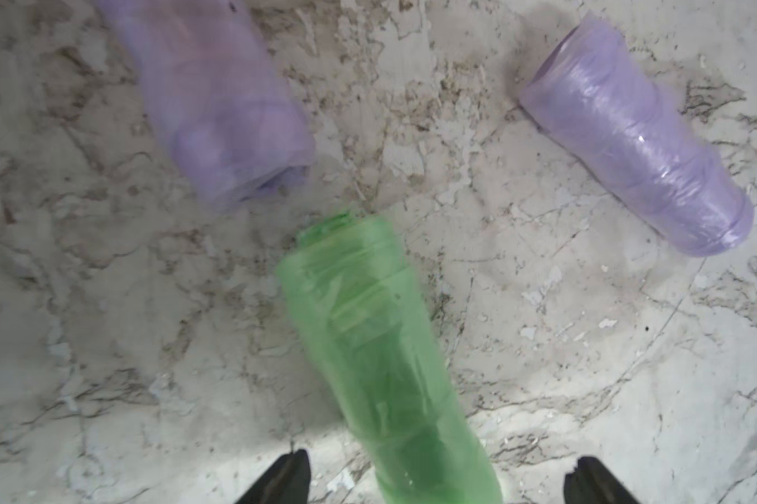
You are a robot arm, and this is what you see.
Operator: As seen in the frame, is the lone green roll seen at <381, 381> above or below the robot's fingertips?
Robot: above
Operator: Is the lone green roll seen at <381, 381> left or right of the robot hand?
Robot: left
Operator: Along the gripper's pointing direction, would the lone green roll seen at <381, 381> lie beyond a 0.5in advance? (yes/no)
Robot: yes
